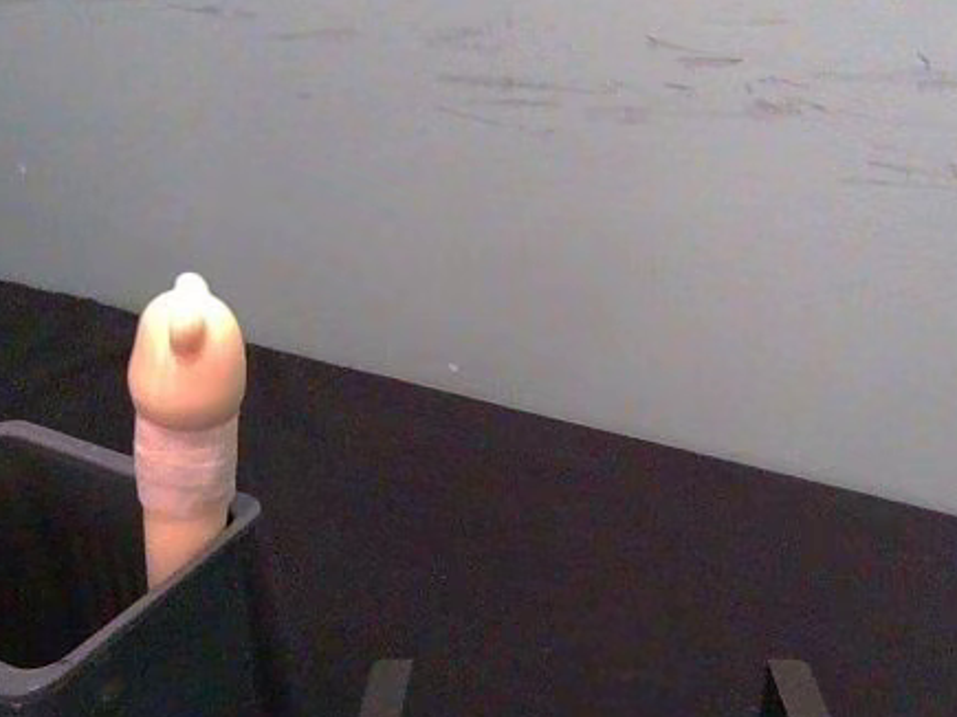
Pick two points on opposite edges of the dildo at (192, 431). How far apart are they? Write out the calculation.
Real span ≈ 1.5 cm
Opposite edges: (133, 431), (238, 431)
Span in the image = 238 − 133 = 105 px
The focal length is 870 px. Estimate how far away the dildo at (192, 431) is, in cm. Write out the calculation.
Depth = focal length × real span ÷ span in the image = 870 × 1.5 ÷ 105 = 12.4 cm
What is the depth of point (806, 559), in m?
0.354
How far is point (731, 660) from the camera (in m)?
0.306
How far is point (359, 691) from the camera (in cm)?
28.5
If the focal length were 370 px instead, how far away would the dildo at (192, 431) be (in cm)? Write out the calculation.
Depth = focal length × real span ÷ span in the image = 370 × 1.5 ÷ 105 = 5.3 cm
